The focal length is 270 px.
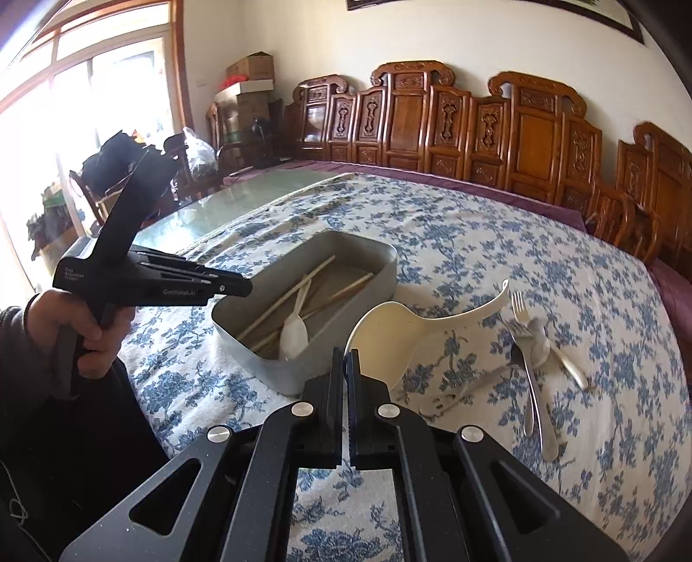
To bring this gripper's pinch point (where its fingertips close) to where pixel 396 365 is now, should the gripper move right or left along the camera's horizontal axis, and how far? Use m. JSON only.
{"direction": "right", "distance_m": 0.031}

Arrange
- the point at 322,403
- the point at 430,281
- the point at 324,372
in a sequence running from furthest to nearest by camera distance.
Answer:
the point at 430,281 → the point at 324,372 → the point at 322,403

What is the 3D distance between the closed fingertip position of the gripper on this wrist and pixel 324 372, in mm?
122

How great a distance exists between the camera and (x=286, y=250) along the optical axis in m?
0.442

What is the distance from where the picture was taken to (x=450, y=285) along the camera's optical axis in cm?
34.1

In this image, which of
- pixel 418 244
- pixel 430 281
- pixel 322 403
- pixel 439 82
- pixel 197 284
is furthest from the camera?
pixel 439 82

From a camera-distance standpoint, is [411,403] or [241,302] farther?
[241,302]

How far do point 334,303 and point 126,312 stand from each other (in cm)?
23.1

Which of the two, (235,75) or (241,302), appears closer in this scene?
(241,302)

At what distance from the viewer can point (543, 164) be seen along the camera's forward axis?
2.865 feet

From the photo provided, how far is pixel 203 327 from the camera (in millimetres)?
306

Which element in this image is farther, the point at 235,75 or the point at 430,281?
the point at 235,75

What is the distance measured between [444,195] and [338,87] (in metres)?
1.359

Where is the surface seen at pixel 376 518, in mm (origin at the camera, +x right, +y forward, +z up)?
(23, 138, -162)

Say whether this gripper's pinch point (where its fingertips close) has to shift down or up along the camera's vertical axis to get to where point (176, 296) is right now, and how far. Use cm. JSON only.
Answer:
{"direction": "up", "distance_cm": 3.3}

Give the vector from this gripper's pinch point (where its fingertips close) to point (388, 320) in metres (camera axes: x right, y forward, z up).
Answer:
(0.024, 0.024, 0.020)

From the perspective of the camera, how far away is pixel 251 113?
1.620 meters

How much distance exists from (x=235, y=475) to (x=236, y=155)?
202.6 centimetres

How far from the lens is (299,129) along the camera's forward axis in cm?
171.5

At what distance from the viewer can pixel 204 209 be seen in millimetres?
715

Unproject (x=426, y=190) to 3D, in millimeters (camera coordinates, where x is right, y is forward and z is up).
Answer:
(221, 662, 273)

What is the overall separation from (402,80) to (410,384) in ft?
5.195

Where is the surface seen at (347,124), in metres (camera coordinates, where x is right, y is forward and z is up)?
(0.022, 1.465, 1.072)

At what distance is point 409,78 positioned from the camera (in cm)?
109.6

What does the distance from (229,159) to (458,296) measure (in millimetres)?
1870

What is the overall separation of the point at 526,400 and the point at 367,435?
216mm

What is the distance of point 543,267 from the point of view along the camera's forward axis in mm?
359
